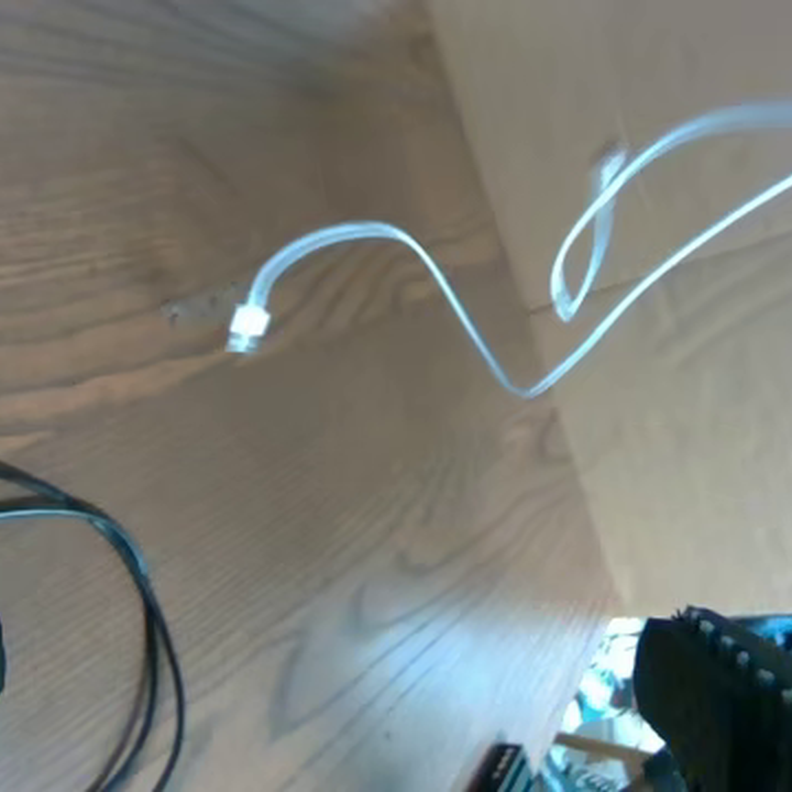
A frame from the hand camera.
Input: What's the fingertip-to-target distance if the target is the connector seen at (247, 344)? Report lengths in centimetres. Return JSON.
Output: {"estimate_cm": 39.7}
